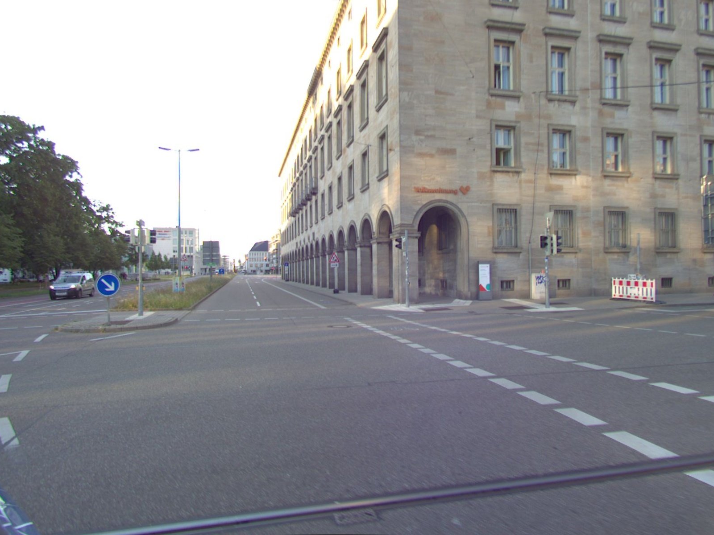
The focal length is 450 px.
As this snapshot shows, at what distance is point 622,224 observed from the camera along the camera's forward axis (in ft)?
82.7

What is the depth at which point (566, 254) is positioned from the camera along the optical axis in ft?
78.9

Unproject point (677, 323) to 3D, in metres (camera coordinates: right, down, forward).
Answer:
(9.84, 1.66, 14.07)

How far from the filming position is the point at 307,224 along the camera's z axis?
174ft

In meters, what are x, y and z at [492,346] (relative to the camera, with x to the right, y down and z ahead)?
(2.80, 1.59, 9.32)

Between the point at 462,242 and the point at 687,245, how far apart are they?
13.9m

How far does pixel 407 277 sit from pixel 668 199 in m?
16.1

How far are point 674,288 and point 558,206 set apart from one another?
338 inches

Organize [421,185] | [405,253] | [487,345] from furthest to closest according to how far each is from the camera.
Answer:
[421,185] → [405,253] → [487,345]

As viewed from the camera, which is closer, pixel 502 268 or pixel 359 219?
pixel 502 268

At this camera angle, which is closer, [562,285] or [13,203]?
[562,285]

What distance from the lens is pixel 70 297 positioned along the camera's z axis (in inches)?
1159

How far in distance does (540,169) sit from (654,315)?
9.78 m

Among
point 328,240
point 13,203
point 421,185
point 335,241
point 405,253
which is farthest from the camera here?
point 13,203

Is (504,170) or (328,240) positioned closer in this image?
(504,170)

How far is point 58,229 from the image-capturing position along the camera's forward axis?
48517 mm

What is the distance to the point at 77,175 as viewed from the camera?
203ft

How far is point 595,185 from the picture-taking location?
24445 mm

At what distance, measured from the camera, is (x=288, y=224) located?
73221 millimetres

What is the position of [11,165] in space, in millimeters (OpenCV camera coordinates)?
(-40803, -11799, 51104)

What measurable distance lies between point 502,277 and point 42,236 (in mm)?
45332

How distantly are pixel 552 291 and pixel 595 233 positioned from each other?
13.3 ft

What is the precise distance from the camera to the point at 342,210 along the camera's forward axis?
33745mm
